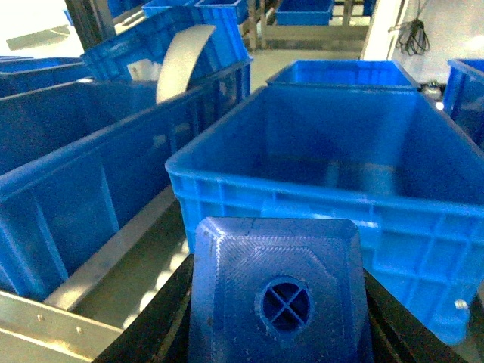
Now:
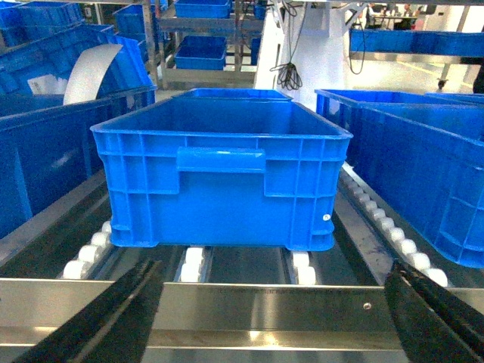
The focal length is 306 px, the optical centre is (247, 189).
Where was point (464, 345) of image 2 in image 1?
on the gripper
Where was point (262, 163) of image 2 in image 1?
[376, 235]
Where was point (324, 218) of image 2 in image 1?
[457, 304]
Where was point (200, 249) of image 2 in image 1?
hidden
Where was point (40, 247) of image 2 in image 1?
[122, 271]
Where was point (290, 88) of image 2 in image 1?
[412, 52]
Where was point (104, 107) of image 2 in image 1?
[194, 99]
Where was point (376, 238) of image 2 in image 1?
out of view
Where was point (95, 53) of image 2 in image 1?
[187, 37]
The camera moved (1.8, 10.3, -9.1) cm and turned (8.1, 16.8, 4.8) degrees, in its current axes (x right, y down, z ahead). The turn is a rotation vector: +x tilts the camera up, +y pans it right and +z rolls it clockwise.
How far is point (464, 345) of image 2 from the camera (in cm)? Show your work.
In image 1: it moves with the camera, so can't triangulate
Depth ≈ 6.9 cm
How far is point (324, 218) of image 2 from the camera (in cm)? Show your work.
In image 1: (457, 304)
Lens distortion: small
With the camera's turn undone = (457, 304) rotated by (-8.1, -16.8, -4.8) degrees = (361, 322)
Disparity in y = 322 - 218 = 104 px
Pixels from centre = 322 - 189 = 133 px
Depth = (focal length · move down - pixels from centre · move ahead) / disparity = (306 · 10.3 - 133 · (-9.1)) / 104 = (3151.8 - (-1210.3)) / 104 = 4362.1 / 104 = 41.9 cm
